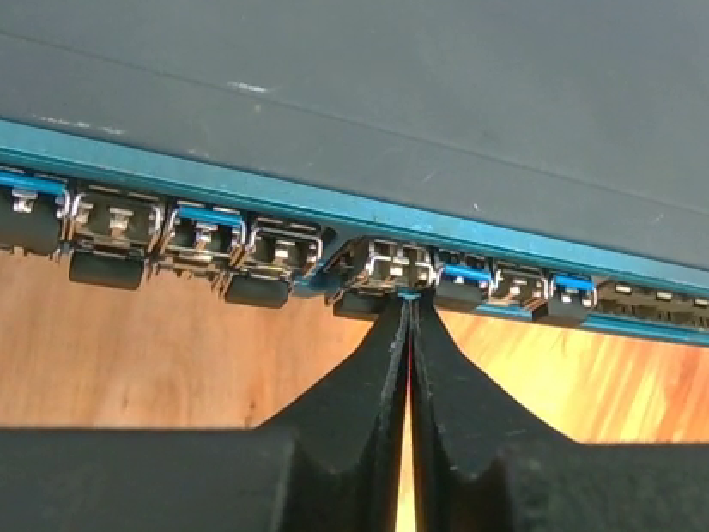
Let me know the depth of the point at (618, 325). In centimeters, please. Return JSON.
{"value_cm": 19.1}
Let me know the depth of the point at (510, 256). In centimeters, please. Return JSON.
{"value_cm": 13.8}
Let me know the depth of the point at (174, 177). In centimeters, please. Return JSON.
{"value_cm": 11.0}
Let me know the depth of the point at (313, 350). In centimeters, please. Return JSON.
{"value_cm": 44.1}
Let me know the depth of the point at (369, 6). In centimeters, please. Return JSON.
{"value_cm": 14.2}
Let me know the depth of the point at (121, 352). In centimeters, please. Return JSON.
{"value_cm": 39.6}
